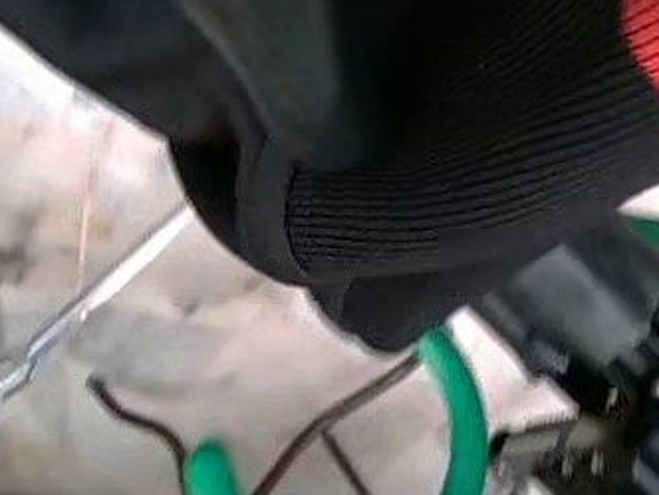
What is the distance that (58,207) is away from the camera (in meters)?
1.116

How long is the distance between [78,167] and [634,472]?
1.016 m

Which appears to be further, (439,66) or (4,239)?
(4,239)

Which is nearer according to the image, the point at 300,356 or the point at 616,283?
the point at 616,283

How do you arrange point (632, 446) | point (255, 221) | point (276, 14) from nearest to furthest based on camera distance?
point (276, 14)
point (255, 221)
point (632, 446)

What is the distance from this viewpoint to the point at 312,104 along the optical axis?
7.7cm

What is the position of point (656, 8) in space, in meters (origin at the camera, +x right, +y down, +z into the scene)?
(0.027, -0.020, 0.062)

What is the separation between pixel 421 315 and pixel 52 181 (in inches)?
41.62

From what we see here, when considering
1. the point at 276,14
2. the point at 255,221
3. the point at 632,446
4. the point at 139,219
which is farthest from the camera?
the point at 139,219

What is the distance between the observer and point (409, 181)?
0.272 feet

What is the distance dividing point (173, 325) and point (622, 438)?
3.656ft

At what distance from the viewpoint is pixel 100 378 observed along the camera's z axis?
132.6 cm

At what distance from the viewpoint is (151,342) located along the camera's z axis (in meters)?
1.255

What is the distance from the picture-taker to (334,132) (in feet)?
0.267

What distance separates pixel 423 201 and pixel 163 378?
126.5cm

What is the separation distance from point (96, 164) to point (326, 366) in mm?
443

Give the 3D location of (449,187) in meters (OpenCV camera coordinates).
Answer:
(0.012, -0.006, 0.080)

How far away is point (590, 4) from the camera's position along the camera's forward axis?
0.066 m

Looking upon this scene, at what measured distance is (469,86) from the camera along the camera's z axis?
78 millimetres

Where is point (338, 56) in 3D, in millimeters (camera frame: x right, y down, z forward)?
(1, -17, 72)

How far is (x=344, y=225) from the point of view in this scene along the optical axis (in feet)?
0.296
